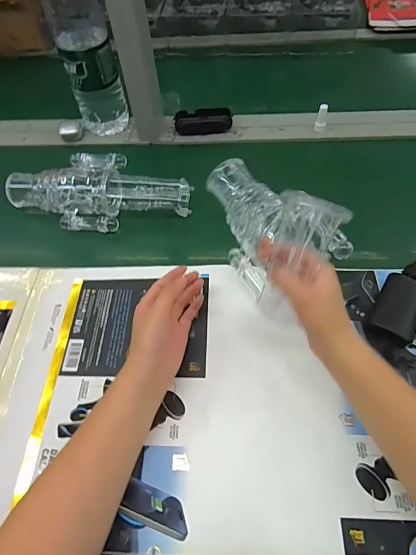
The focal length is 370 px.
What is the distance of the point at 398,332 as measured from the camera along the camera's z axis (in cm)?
45.6

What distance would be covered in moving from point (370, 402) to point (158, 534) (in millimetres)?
244

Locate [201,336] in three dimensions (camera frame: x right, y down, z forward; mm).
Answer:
(-9, 77, 475)

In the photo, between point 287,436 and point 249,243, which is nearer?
point 287,436

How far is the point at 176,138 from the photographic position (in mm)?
712

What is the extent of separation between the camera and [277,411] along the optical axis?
41.9 cm

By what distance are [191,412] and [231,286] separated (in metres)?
0.177

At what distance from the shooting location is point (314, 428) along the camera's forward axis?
0.409 meters

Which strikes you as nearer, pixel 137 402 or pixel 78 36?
pixel 137 402

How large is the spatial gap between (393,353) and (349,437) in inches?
4.74

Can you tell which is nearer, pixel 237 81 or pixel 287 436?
pixel 287 436

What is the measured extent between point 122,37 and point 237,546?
0.668 m

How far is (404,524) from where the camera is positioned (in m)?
0.358

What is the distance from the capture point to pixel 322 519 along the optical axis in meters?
0.363

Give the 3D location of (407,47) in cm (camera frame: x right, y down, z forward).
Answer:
(49.5, -56.9, 92.1)

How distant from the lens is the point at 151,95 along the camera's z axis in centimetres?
63.8

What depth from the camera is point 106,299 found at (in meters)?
0.518

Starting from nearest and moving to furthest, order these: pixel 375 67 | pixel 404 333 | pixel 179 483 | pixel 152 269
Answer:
pixel 179 483
pixel 404 333
pixel 152 269
pixel 375 67

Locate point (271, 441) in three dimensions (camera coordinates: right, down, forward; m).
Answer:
(0.070, 0.180, 0.405)

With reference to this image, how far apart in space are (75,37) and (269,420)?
25.38 inches

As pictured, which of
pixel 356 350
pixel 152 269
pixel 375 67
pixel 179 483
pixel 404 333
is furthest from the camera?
pixel 375 67

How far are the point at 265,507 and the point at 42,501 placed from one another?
8.40 inches

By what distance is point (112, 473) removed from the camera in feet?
1.147
